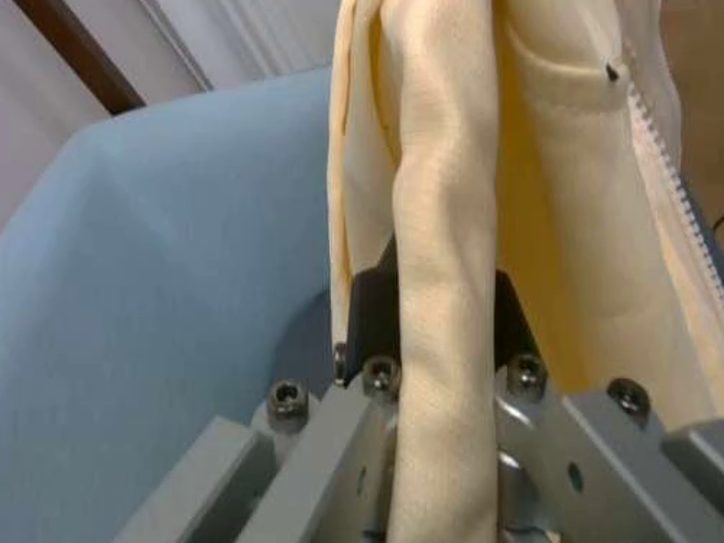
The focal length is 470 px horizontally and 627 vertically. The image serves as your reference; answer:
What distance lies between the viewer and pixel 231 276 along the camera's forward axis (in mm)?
731

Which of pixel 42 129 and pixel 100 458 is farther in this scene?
pixel 42 129

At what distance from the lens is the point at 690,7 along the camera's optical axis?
3.846ft

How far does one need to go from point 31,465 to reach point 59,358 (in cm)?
8.7

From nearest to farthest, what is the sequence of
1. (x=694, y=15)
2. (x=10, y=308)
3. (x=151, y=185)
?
(x=10, y=308), (x=151, y=185), (x=694, y=15)

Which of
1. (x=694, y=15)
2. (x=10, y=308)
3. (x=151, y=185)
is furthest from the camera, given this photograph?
(x=694, y=15)

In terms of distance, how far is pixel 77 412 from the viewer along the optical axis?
1.653 feet

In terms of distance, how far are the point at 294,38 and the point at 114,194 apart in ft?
2.755

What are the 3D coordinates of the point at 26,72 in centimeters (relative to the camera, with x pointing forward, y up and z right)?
(77.1, 24.2, -54.3)

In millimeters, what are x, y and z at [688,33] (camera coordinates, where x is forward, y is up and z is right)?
(1140, 447, 819)

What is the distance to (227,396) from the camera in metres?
0.695

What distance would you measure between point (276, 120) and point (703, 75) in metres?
1.036

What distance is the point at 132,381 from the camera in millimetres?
568

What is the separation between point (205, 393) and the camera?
0.662 meters

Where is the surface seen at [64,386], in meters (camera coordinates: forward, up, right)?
(0.501, -0.090, -0.312)

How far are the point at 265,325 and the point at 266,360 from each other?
4.3 centimetres

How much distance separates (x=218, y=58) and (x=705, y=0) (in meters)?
1.278

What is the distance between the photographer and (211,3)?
1235 mm

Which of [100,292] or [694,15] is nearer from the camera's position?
[100,292]

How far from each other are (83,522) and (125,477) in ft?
0.185

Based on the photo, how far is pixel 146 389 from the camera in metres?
0.583

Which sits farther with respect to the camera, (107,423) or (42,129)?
(42,129)

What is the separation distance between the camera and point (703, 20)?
113.1cm
